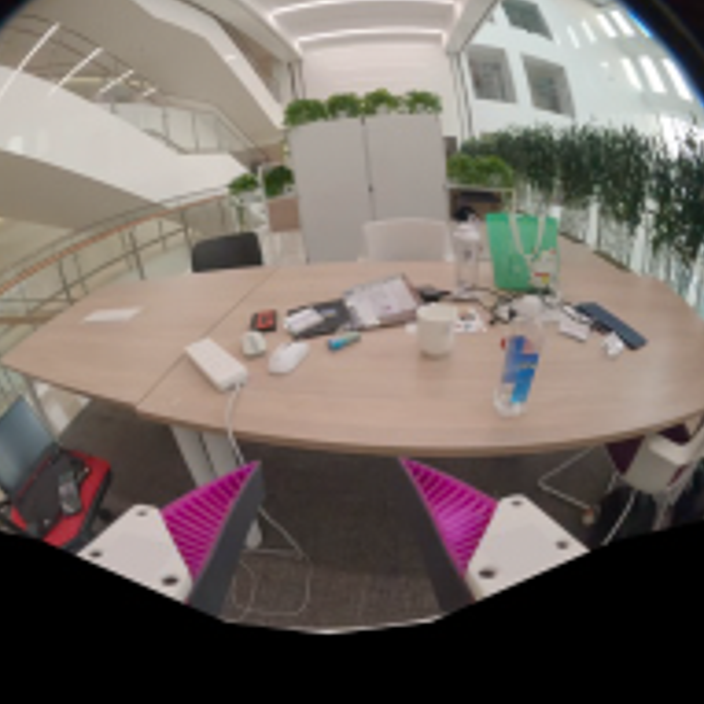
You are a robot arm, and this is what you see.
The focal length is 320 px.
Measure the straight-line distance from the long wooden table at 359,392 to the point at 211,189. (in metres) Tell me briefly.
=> 5.52 m
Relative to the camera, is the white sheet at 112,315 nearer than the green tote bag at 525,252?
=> no
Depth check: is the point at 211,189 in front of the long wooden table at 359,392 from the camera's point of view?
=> no
